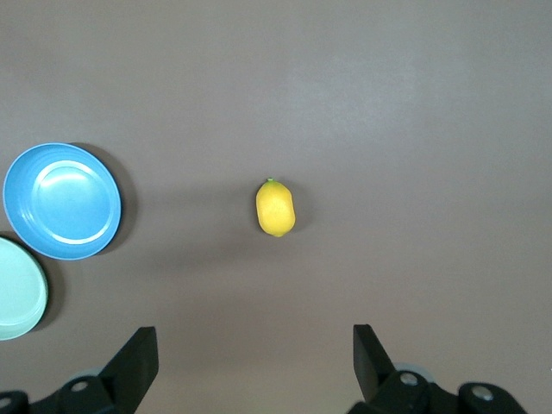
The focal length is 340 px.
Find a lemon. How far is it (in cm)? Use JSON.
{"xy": [274, 202], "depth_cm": 49.9}
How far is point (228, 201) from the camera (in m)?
0.563
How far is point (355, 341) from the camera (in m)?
0.143
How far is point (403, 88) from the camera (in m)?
0.518
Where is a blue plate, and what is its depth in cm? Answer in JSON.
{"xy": [62, 198], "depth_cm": 56.6}
